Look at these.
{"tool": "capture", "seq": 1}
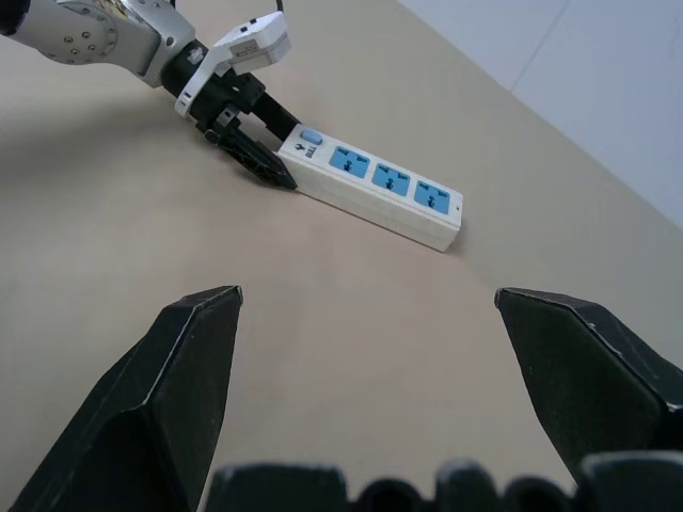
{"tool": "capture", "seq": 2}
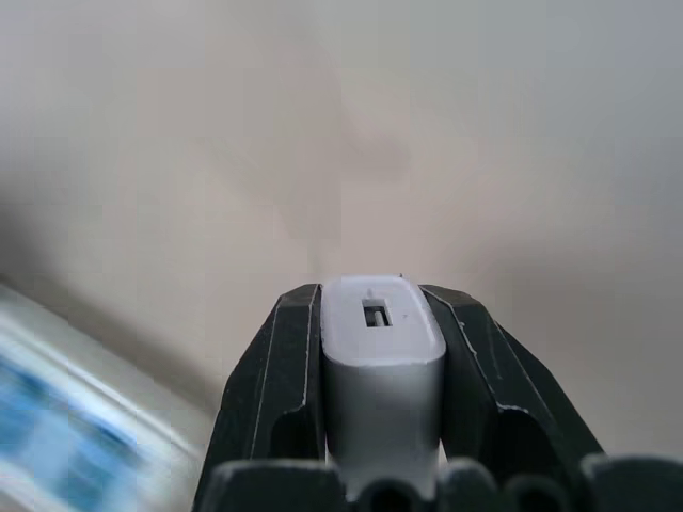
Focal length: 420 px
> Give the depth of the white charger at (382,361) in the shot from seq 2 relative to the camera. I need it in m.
Seen from the camera, the white charger at (382,361) in the shot from seq 2 lies at a depth of 0.070 metres.
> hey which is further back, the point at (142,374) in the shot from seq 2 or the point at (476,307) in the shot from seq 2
Of the point at (142,374) in the shot from seq 2 and the point at (476,307) in the shot from seq 2, the one sitting further away is the point at (142,374) in the shot from seq 2.
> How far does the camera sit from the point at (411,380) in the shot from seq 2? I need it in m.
The distance between the lens and the point at (411,380) in the shot from seq 2 is 0.071 metres.
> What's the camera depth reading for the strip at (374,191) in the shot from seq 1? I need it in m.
The camera is separated from the strip at (374,191) in the shot from seq 1 by 0.376 metres.
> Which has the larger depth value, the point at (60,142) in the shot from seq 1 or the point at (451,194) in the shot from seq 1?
In terms of distance to the camera, between the point at (60,142) in the shot from seq 1 and the point at (451,194) in the shot from seq 1 the larger belongs to the point at (451,194) in the shot from seq 1.
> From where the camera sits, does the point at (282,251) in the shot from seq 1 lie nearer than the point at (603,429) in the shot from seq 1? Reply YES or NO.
NO.
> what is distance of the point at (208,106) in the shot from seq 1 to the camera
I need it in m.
From where the picture was taken, the point at (208,106) in the shot from seq 1 is about 0.344 metres away.
